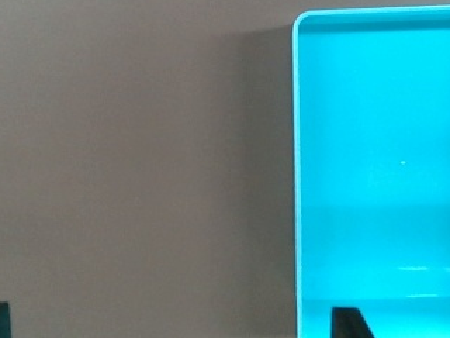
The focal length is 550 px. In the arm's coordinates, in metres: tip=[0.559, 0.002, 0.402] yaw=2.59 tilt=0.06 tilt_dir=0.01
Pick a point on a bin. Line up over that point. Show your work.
Bin: pixel (439, 10)
Spot straight below the gripper: (218, 117)
Gap right in the image ≈ 0.182 m
Gap up in the image ≈ 0.100 m
Image right, in the arm's axes = (cos(yaw), sin(yaw)) = (cos(2.59), sin(2.59)) = (-0.852, 0.524)
Image up, in the arm's axes = (-sin(yaw), cos(yaw)) = (-0.524, -0.852)
Move = gap right · image right + gap up · image up = 0.182 · (-0.852, 0.524) + 0.100 · (-0.524, -0.852) = (-0.207, 0.010) m
Goal = tip + move = (0.559, 0.002) + (-0.207, 0.010) = (0.352, 0.012) m
Length of the move = √((-0.207)² + 0.010²) = 0.207 m
Already lined up (within 0.02 m)? 0.207 ≥ 0.02, so no
